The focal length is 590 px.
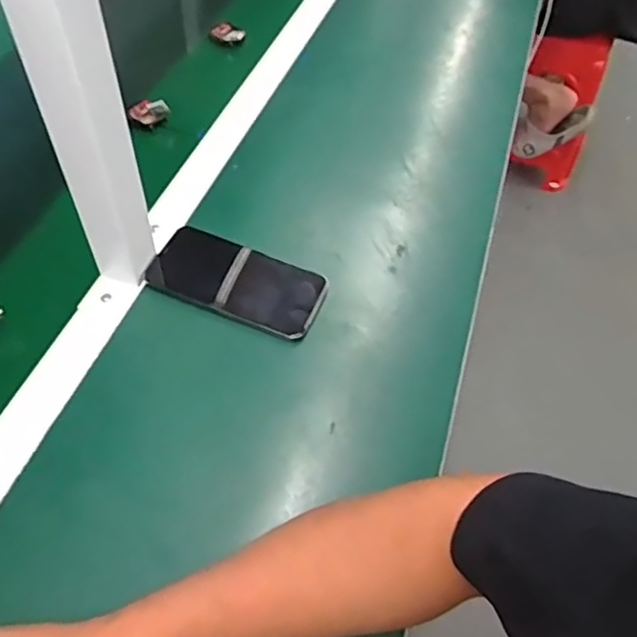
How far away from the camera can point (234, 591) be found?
343 millimetres

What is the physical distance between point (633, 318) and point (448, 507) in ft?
4.507

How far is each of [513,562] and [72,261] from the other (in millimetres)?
432

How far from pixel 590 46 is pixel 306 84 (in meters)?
0.908

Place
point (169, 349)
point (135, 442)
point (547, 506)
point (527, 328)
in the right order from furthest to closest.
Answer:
1. point (527, 328)
2. point (169, 349)
3. point (135, 442)
4. point (547, 506)

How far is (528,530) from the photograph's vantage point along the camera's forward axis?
32.8 cm

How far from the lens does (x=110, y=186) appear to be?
445 mm

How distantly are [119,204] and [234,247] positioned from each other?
127 millimetres

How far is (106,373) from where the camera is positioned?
0.481 m

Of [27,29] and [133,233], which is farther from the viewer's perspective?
[133,233]

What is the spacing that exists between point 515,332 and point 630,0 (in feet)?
2.534

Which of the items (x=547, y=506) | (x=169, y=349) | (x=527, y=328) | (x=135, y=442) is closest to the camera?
(x=547, y=506)

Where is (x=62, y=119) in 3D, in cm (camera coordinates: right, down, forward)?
(-17.5, -13.6, 40.1)

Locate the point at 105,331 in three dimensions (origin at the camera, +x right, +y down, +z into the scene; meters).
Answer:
(-0.184, 0.011, 0.505)

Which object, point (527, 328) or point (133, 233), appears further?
point (527, 328)

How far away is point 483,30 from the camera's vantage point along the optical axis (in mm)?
862

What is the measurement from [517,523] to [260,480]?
20.7cm

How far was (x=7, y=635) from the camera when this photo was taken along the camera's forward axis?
31.1 cm

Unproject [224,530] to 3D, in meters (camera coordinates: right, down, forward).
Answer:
(-0.071, 0.159, 0.439)

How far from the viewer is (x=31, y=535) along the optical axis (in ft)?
1.311

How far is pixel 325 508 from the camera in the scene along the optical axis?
376 mm

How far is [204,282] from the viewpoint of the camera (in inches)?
21.02

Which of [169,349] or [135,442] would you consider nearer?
[135,442]
